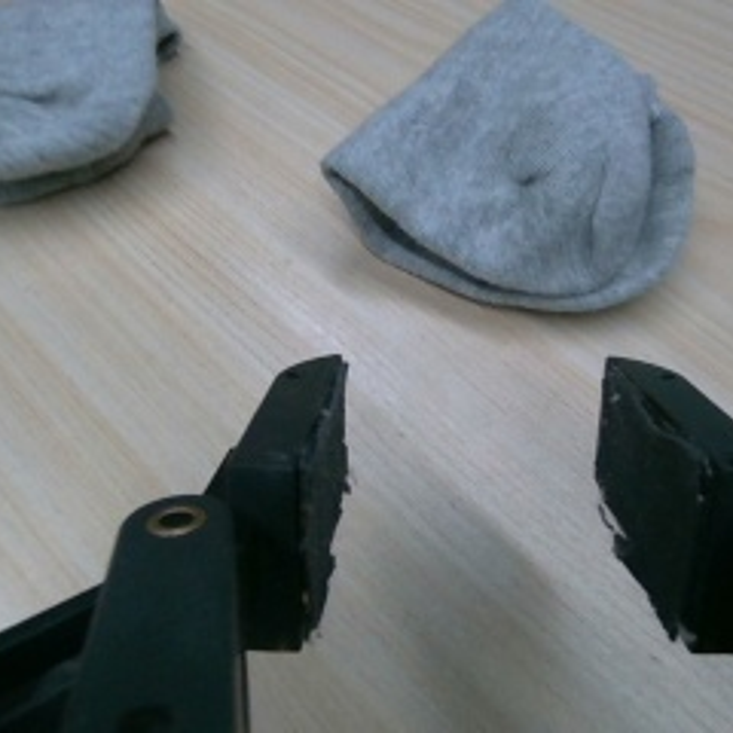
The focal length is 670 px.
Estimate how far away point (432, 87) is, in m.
0.162
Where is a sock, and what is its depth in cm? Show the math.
Pixel: (511, 175)
Edge pixels: (428, 71), (627, 298)
Span in the image = sqrt((627 - 428)**2 + (298 - 71)**2) = 302 px
Real span ~ 7.4 cm
Depth = focal length * real span / span in the image = 670 * 7.4 / 302 = 16.4 cm
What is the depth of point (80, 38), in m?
0.179
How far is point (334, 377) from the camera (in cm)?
9.2
